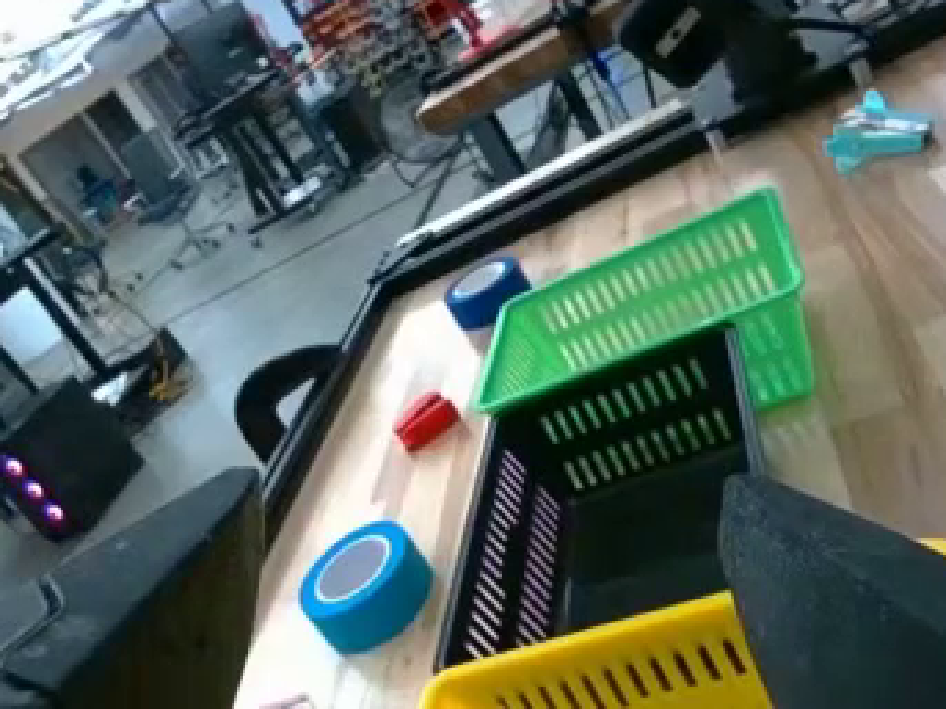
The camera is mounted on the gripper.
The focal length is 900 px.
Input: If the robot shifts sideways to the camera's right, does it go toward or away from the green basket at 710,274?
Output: Toward.
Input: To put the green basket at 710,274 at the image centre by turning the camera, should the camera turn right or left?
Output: Right.
